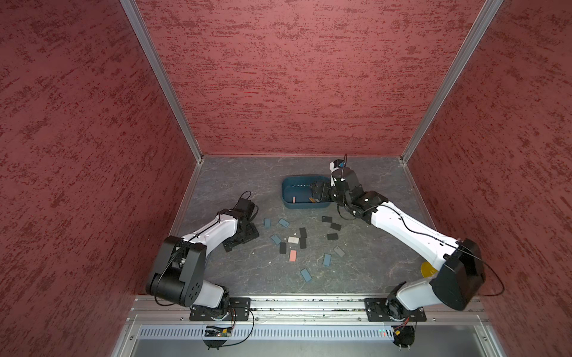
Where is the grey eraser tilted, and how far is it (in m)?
(337, 249), 0.891 m
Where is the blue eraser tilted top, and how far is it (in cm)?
(283, 222), 96.9 cm
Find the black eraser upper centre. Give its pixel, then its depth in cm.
(302, 230), 94.8 cm
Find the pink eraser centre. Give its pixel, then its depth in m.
(293, 253), 0.881 m
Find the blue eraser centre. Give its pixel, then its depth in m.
(276, 239), 0.917 m
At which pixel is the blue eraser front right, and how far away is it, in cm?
(327, 258), 86.6 cm
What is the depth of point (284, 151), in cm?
124.5
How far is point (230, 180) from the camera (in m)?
1.124
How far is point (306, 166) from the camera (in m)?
1.187
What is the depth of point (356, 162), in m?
1.214
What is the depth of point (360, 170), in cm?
117.1
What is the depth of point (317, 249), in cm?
90.0
